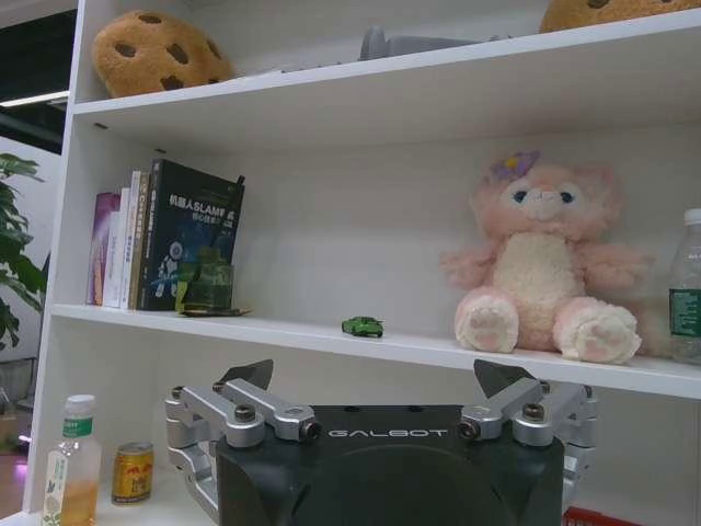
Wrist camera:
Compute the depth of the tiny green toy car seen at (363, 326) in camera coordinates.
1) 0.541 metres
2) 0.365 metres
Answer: 1) 0.541 metres
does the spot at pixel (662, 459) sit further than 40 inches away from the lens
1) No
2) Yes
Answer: 1) No
